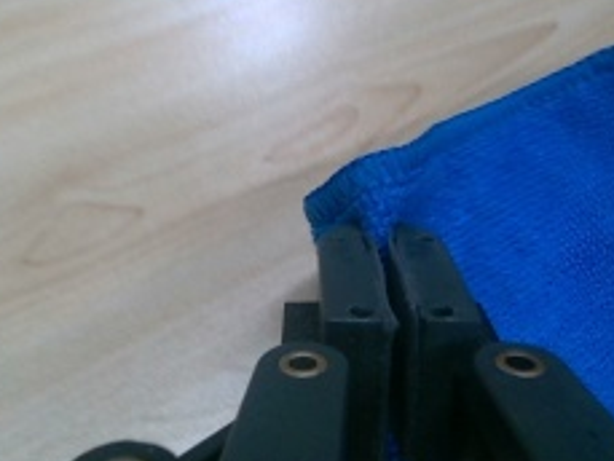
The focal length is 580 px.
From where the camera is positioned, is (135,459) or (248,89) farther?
(248,89)

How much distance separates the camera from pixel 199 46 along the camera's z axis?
0.192 meters

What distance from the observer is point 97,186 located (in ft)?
0.516

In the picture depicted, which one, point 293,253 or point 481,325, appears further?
point 293,253

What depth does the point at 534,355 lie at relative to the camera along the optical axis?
2.78 inches

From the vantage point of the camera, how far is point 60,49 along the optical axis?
0.603 feet

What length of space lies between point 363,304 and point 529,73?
6.17 inches

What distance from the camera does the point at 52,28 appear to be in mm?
188

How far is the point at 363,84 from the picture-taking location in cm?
19.1

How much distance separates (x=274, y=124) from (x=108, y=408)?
9.4 cm

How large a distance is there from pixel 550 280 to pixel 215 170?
0.304 ft

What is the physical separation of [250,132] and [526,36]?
11.6cm

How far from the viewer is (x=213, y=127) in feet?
0.569

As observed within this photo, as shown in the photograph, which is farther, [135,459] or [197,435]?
[197,435]

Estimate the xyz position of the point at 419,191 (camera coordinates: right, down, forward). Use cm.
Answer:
(2.4, -0.8, 12.5)

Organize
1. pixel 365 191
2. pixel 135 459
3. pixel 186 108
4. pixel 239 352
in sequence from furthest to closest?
pixel 186 108, pixel 239 352, pixel 365 191, pixel 135 459

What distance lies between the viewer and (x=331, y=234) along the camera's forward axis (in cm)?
10.8

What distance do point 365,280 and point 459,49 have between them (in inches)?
5.76

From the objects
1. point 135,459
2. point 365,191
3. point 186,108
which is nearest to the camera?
point 135,459

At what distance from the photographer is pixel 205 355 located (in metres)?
0.136

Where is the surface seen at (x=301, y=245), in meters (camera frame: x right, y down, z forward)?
(-0.001, 0.004, 0.155)

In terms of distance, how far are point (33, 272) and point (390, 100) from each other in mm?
117

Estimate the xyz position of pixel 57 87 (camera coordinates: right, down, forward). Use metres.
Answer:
(-0.075, -0.043, 0.175)
